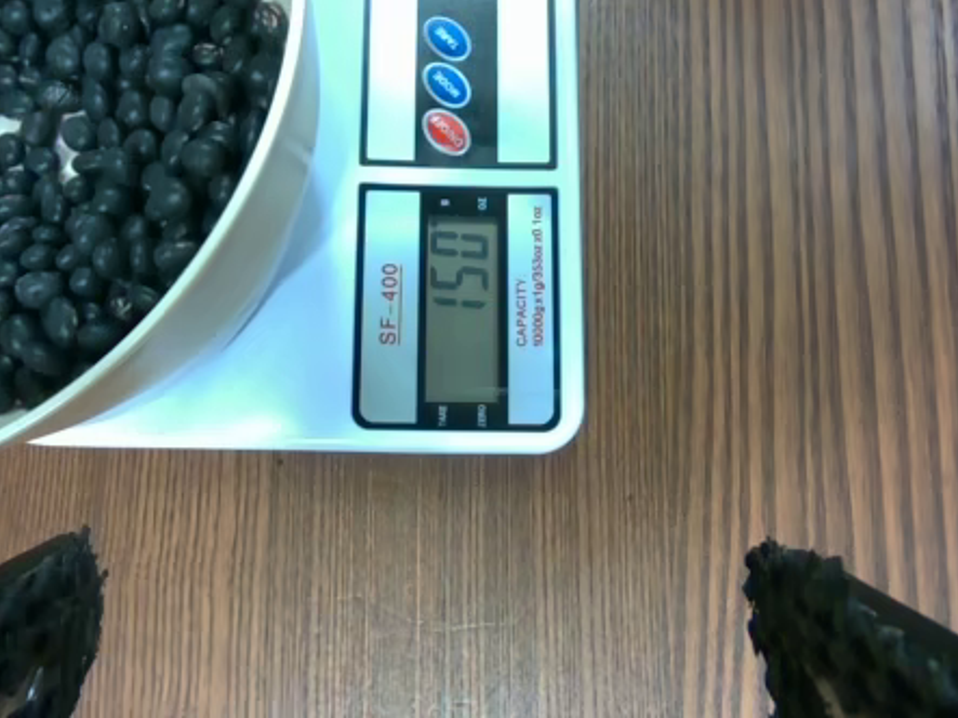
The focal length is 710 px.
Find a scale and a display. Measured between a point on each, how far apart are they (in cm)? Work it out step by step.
Scale: pixel (405, 351), depth ≈ 19.0 cm
Display: pixel (463, 238), depth ≈ 19.5 cm
Difference across the image ≈ 3.5 cm
Depth difference = 19.5 − 19.0 = 0.5 cm
Distance = √(difference across the image² + depth difference²) = √(3.5² + 0.5²) = 3.5 cm
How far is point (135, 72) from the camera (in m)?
0.17
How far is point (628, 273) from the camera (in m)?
0.21
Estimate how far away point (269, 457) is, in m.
0.21
